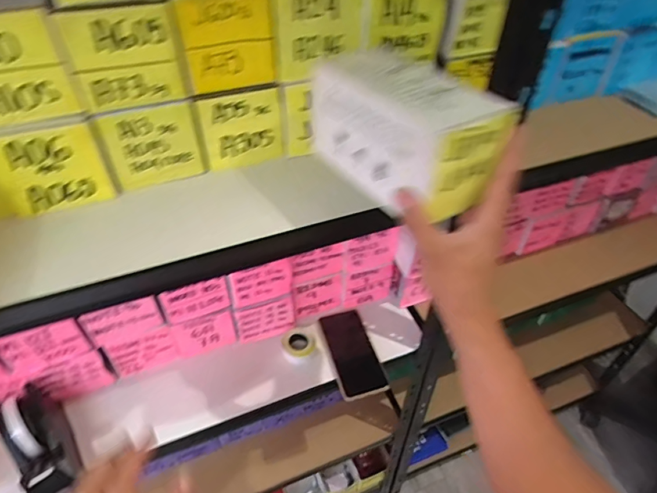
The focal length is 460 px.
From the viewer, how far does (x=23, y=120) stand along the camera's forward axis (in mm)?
428

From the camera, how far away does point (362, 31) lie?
483 mm

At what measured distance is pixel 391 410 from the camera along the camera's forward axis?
3.501 feet

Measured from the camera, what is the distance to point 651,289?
116.8 cm

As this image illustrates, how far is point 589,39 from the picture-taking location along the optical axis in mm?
589

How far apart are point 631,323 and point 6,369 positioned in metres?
1.43

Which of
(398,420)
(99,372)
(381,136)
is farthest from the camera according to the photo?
(398,420)

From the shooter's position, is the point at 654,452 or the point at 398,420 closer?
the point at 398,420

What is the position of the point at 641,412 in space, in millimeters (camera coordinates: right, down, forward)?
(984, 522, 1405)

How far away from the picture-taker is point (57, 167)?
18.09 inches

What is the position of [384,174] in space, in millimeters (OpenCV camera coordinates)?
(50, -64, 404)

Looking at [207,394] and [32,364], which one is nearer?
[32,364]

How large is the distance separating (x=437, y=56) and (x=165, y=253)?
381 millimetres

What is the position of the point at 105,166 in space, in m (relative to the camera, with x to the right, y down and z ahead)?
(-0.234, -0.084, 0.484)

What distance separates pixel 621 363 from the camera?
1.40 meters

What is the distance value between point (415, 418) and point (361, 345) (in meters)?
0.26

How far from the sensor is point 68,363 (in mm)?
665

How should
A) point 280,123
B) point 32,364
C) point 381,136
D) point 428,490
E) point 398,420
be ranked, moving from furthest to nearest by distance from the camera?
1. point 428,490
2. point 398,420
3. point 32,364
4. point 280,123
5. point 381,136

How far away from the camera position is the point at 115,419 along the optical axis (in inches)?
27.55

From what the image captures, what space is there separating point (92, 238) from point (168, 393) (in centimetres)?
33.8

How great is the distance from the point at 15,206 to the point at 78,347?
0.25m

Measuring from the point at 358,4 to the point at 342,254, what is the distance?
1.238 ft

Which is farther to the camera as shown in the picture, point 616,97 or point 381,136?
point 616,97
